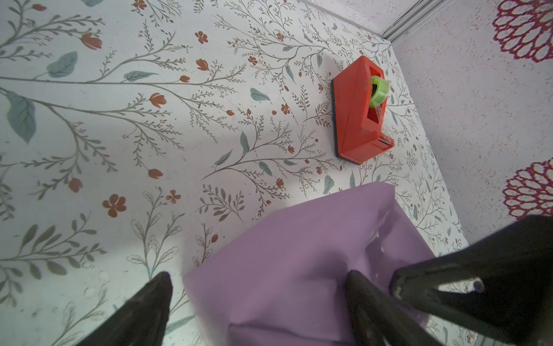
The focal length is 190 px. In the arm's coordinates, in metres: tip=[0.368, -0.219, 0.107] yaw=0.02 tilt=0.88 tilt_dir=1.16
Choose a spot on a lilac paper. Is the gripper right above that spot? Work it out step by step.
Lilac paper: at (279, 292)
Spot straight below the gripper: (258, 282)
Offset right in the picture ≈ 0.000 m
Offset up in the picture ≈ 0.000 m
Picture right, in the arm's axes = (cos(yaw), sin(yaw)) = (cos(0.02), sin(0.02)) = (1.000, 0.020)
Picture up, in the arm's axes = (-sin(yaw), cos(yaw)) = (-0.020, 1.000)
Move = offset right · picture right + offset up · picture up = 0.000 · (1.000, 0.020) + 0.000 · (-0.020, 1.000) = (0.000, 0.000) m
Goal = tip + move = (0.368, -0.219) + (0.000, 0.000) = (0.368, -0.219) m
Distance to move = √(0.000² + 0.000²) = 0.000 m
Lined up (within 0.02 m)? 0.000 < 0.02, so yes
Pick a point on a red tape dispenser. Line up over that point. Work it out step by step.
Red tape dispenser: at (360, 85)
Spot straight below the gripper: (258, 282)
Offset right in the picture ≈ 0.214 m
Offset up in the picture ≈ 0.234 m
Picture right, in the arm's axes = (cos(yaw), sin(yaw)) = (cos(0.02), sin(0.02)) = (1.000, 0.020)
Picture up, in the arm's axes = (-sin(yaw), cos(yaw)) = (-0.020, 1.000)
Move = offset right · picture right + offset up · picture up = 0.214 · (1.000, 0.020) + 0.234 · (-0.020, 1.000) = (0.209, 0.238) m
Goal = tip + move = (0.368, -0.219) + (0.209, 0.238) = (0.577, 0.019) m
Distance to move = √(0.209² + 0.238²) = 0.317 m
Lined up to begin with (within 0.02 m)? 0.317 ≥ 0.02, so no
